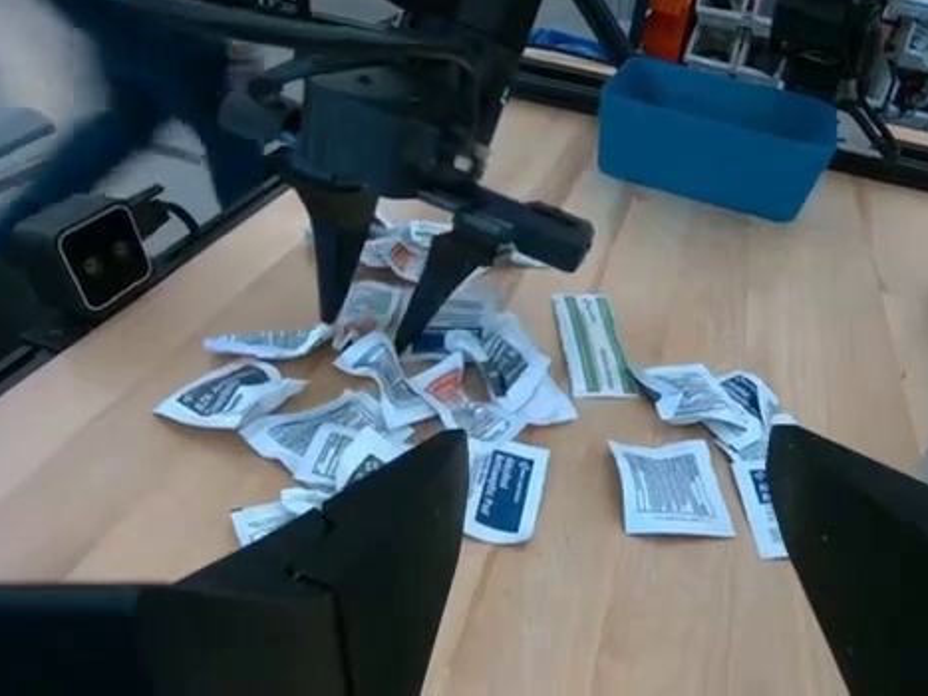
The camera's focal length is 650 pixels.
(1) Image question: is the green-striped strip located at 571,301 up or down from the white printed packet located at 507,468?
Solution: up
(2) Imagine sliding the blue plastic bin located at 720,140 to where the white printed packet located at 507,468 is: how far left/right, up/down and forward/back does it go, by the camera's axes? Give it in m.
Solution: 0.146m left, 0.207m down, 0.200m back
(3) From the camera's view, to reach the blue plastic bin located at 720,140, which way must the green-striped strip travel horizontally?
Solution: right
